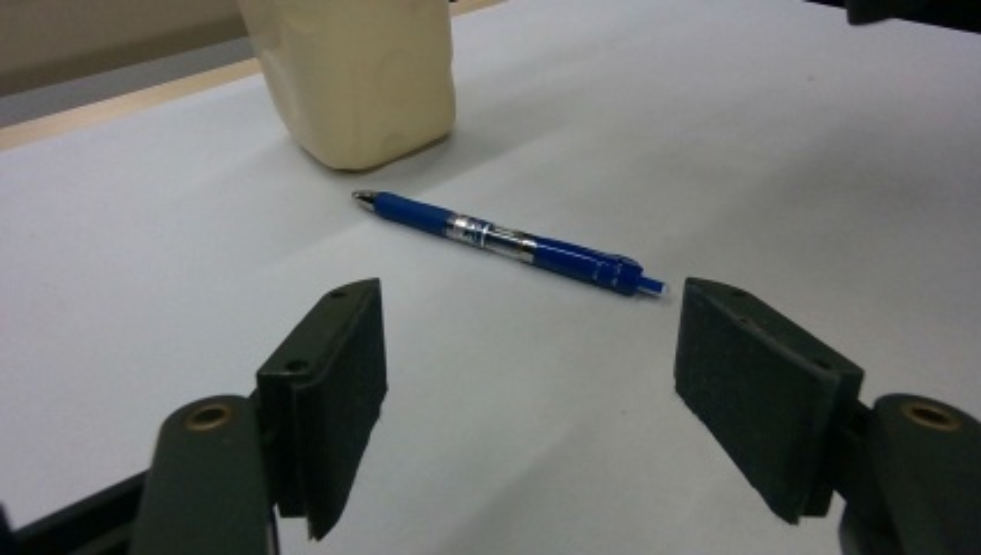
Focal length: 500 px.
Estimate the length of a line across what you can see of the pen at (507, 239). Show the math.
Real size ≈ 14.9 cm
Opposite edges: (356, 192), (665, 288)
Size in the image = √((665 − 356)² + (288 − 192)²) = 324 px
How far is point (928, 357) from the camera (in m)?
0.175
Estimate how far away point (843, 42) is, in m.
0.381
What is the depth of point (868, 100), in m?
0.311
